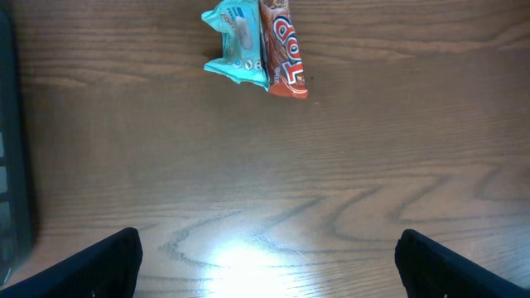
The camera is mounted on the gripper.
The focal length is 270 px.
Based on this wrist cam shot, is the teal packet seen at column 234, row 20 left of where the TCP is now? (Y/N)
Y.
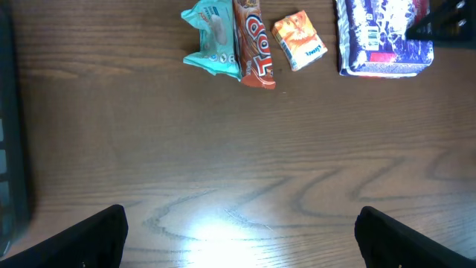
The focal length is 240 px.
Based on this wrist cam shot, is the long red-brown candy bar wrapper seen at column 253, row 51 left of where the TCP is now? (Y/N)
N.
